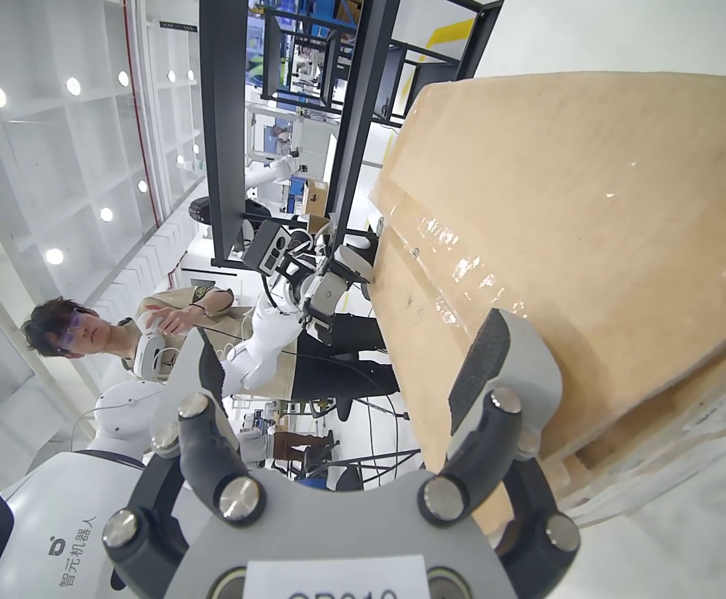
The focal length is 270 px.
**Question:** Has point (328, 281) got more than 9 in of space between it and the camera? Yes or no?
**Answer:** yes

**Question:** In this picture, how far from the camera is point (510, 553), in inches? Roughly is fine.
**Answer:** 2 in

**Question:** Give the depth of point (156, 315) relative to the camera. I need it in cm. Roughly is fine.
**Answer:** 85 cm

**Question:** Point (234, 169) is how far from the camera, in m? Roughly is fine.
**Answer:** 0.77 m

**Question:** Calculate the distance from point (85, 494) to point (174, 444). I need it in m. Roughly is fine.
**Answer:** 0.43 m

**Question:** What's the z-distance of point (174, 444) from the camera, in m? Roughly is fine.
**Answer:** 0.07 m

